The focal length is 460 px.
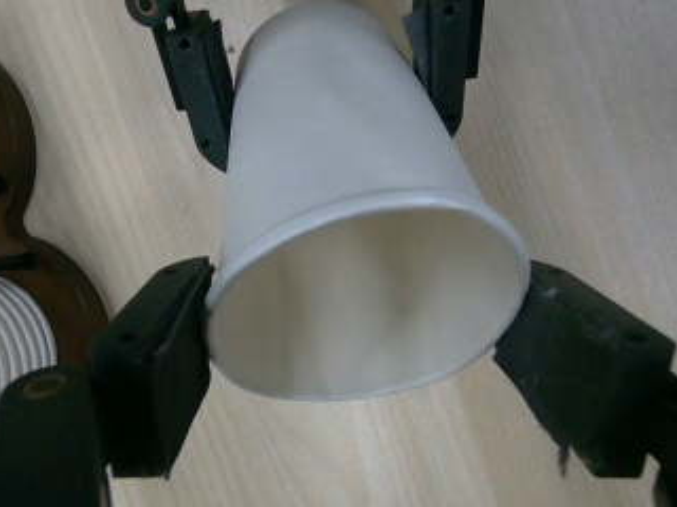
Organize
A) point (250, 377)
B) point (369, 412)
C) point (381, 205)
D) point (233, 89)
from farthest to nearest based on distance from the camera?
point (369, 412), point (233, 89), point (250, 377), point (381, 205)

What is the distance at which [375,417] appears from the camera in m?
0.187

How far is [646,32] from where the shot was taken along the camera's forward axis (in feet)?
0.515

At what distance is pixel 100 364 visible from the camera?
0.062 metres

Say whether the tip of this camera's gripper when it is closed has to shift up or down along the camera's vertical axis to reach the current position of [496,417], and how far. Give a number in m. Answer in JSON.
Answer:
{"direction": "down", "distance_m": 0.055}

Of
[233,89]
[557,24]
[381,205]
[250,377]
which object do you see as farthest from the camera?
[557,24]

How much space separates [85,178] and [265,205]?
0.572 feet

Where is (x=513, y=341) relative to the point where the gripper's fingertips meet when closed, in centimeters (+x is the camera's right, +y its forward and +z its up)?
(2.9, -2.4, -0.9)

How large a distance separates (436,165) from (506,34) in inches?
4.92

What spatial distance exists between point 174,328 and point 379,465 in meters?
0.147

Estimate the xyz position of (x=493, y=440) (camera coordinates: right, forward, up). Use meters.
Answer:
(0.060, 0.179, -0.072)

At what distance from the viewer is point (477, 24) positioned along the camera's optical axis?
0.353ft

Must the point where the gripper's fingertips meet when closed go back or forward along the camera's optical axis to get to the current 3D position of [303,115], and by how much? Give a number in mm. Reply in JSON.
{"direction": "back", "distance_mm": 36}

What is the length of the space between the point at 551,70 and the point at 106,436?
0.565ft

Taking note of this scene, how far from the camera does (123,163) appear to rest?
7.87 inches

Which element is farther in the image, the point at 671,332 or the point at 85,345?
the point at 85,345

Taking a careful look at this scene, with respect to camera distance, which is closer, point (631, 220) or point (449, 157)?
point (449, 157)

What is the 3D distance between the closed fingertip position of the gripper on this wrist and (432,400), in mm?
90

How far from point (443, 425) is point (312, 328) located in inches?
4.19

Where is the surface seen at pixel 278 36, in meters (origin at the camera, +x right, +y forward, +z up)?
(-0.013, 0.100, 0.048)

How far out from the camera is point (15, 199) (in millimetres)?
204

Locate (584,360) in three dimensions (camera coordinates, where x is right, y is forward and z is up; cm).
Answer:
(3.8, 7.2, -1.6)

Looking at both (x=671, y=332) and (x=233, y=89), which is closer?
(x=233, y=89)

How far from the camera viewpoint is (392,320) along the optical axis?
10.1 centimetres

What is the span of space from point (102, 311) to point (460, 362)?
0.574 ft

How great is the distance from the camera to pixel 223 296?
2.88 inches

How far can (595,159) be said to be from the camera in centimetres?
16.3
